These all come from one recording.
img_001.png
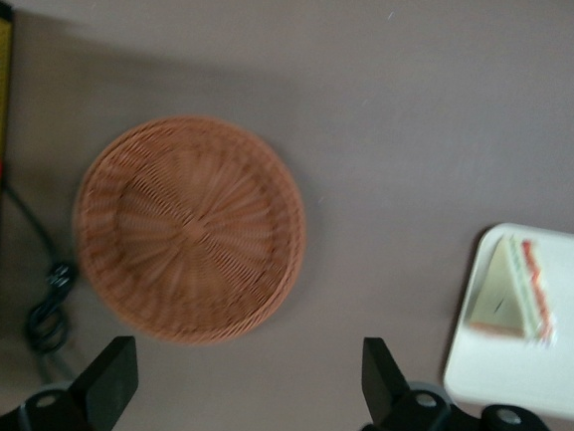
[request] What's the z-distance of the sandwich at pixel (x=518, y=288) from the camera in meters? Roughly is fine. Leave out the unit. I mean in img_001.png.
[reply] 0.49
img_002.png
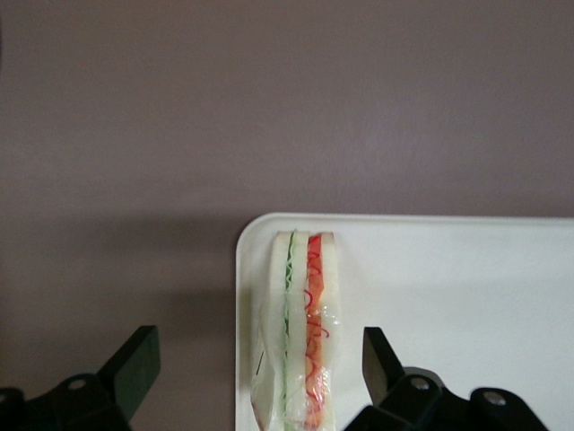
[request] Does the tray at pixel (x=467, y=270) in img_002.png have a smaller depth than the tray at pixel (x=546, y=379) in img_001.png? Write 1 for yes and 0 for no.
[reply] 1
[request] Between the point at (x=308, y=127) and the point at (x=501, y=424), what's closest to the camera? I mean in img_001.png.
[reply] point at (x=501, y=424)
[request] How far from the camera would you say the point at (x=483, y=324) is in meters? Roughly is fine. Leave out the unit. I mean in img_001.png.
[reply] 0.56
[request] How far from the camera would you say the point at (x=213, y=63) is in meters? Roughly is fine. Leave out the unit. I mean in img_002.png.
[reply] 0.28
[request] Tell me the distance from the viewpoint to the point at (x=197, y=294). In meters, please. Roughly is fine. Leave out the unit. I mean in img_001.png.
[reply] 0.54
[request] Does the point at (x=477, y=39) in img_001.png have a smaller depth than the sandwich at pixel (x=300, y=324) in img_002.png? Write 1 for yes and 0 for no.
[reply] 0
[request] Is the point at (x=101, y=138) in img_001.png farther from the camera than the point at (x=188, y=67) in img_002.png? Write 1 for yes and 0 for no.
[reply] 1
